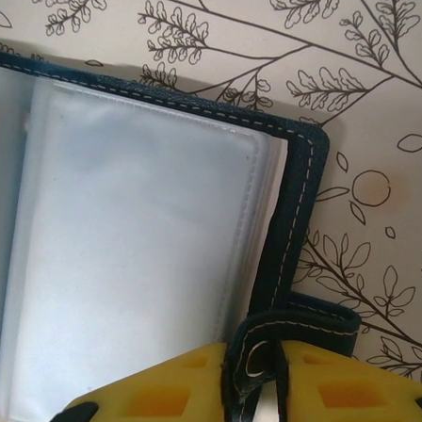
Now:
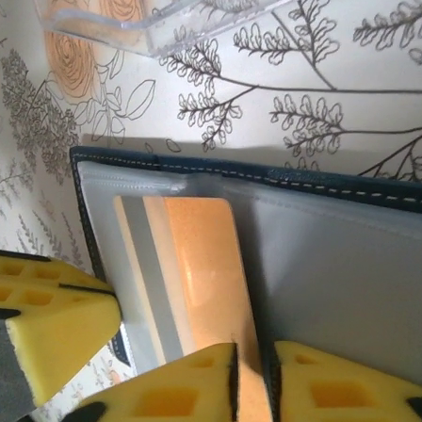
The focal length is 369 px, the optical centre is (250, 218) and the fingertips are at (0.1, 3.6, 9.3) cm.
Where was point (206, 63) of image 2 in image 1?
out of view
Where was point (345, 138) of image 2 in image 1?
[206, 53]
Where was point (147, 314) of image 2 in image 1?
out of view
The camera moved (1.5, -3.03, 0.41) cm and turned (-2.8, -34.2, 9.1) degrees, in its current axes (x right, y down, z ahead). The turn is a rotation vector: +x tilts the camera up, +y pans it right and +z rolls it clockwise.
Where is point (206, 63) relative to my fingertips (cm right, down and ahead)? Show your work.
Same point in image 1: out of view, so can't triangulate
Estimated depth ≈ 9.6 cm
Right of the camera = (x - centre x) * depth / focal length = (206 - 250) * 9.6 / 369 = -1.1 cm
Down from the camera = (y - centre y) * depth / focal length = (63 - 218) * 9.6 / 369 = -4.0 cm
Offset = (right, down, depth) - fingertips = (-1.1, -4.0, 9.6) - (0.1, 3.6, 9.3) = (-1.2, -7.6, 0.3) cm
Is that point where the fingertips would close? no
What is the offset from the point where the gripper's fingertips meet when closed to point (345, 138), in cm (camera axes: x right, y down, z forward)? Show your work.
Same point in image 1: (206, 53)
Lens distortion: small
With the camera's turn undone = (206, 53) rotated by (2.8, 34.2, -9.1) degrees = (409, 5)
Shift in y = 5 - 138 = -133 px
Pixels from centre = 5 - 218 = -213 px
Depth = (focal length * move down - pixels from centre * move ahead) / shift = (369 * (-3.03) - (-213) * 0.41) / (-133) = (-1118.07 - (-87.33)) / (-133) = -1030.74 / (-133) = 7.7 cm
Right of the camera = (x - centre x) * depth / focal length = (345 - 250) * 7.7 / 369 = 2.0 cm
Down from the camera = (y - centre y) * depth / focal length = (138 - 218) * 7.7 / 369 = -1.7 cm
Offset = (right, down, depth) - fingertips = (2.0, -1.7, 7.7) - (0.1, 3.6, 9.3) = (1.9, -5.3, -1.6) cm
Is that point where the fingertips would close? no
